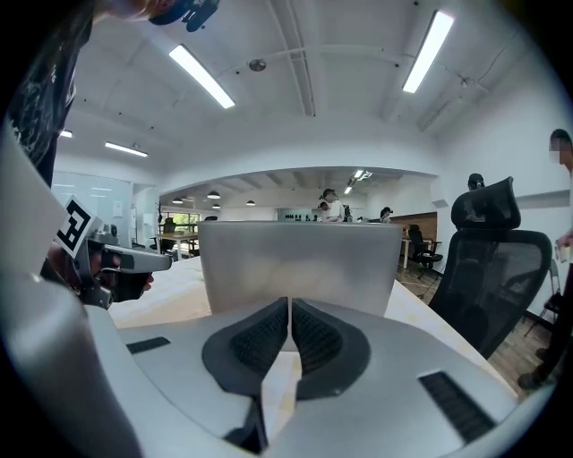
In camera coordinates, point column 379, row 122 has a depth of 2.32 m.
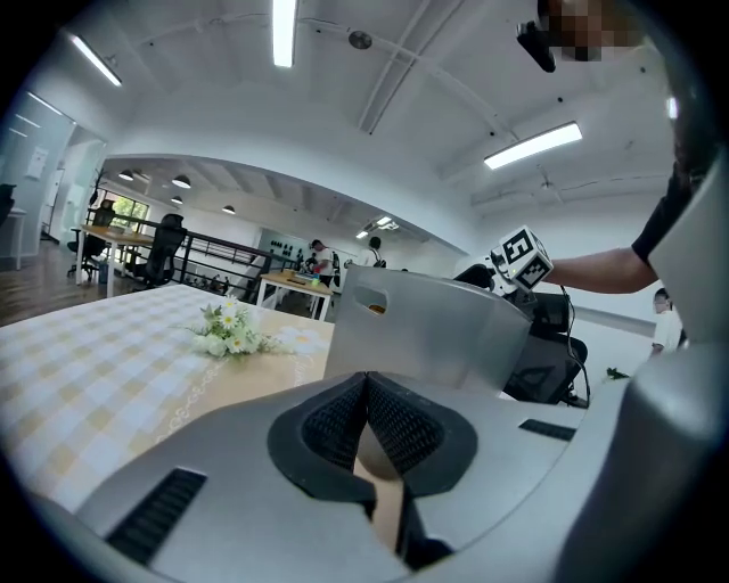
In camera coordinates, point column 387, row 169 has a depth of 2.80 m.
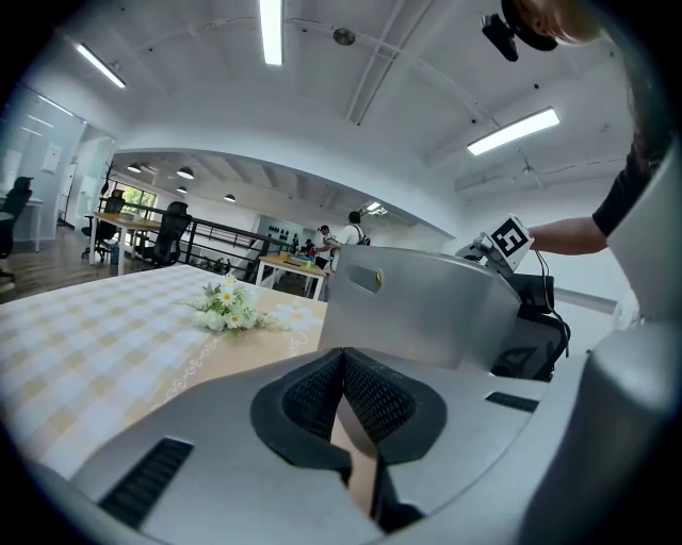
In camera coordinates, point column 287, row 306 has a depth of 0.63 m.
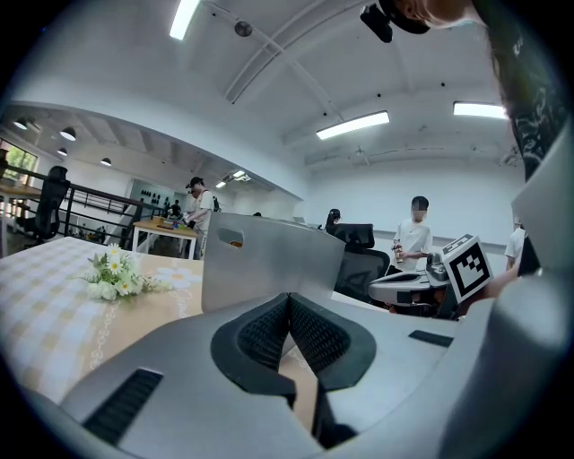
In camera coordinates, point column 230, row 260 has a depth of 0.22 m.
